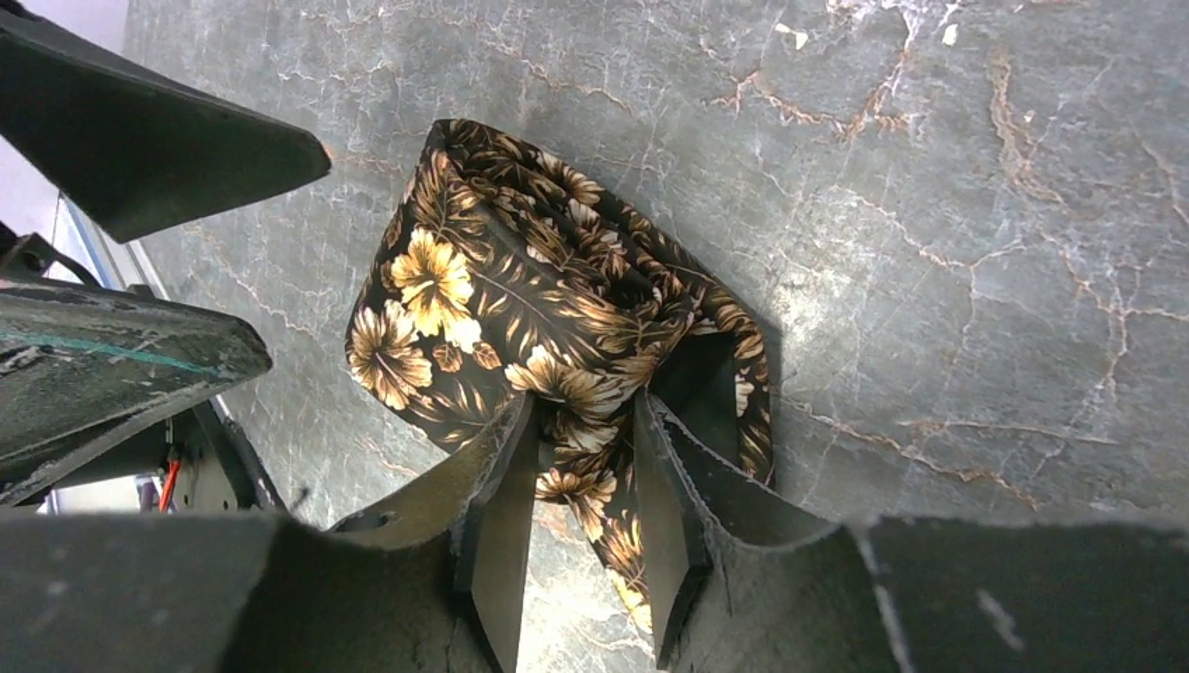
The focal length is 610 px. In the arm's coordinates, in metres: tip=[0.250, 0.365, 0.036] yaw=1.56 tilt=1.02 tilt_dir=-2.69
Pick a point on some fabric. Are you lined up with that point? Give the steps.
Fabric: pixel (530, 293)
Going straight down, the gripper lands at: (584, 406)
Offset right in the picture ≈ 0.001 m
Offset up in the picture ≈ 0.027 m
Picture right, in the arm's axes = (cos(yaw), sin(yaw)) = (cos(1.56), sin(1.56)) = (0.011, 1.000)
Picture up, in the arm's axes = (-sin(yaw), cos(yaw)) = (-1.000, 0.011)
Move = offset right × picture right + offset up × picture up = 0.001 × (0.011, 1.000) + 0.027 × (-1.000, 0.011) = (-0.027, 0.001) m
New position = tip + move = (0.250, 0.365) + (-0.027, 0.001) = (0.223, 0.366) m
Distance to move = √((-0.027)² + 0.001²) = 0.027 m
Lined up (within 0.02 m)? 0.027 ≥ 0.02, so no
